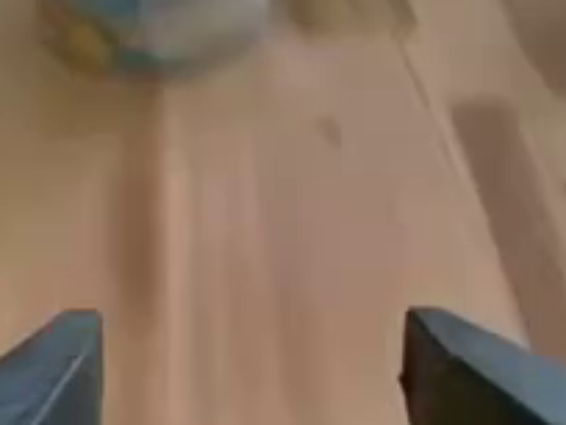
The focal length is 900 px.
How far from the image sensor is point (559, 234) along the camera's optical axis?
247 mm

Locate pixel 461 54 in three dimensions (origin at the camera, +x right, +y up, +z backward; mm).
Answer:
(58, 53, -306)

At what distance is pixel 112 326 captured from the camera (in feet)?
0.725

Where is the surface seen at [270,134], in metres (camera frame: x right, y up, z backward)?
(-0.005, 0.024, -0.275)

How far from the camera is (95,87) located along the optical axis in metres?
0.292

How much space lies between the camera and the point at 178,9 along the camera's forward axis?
0.937 ft

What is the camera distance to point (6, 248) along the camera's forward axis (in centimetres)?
23.9

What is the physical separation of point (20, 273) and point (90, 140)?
5.6 cm

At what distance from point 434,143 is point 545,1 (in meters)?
0.092

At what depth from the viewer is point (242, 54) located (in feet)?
1.003

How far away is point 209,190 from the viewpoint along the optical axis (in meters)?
0.257

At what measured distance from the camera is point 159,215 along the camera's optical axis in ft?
0.817

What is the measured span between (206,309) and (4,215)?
0.222ft

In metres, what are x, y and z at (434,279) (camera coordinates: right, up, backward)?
(0.037, -0.017, -0.234)

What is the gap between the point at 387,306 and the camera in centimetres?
22.8
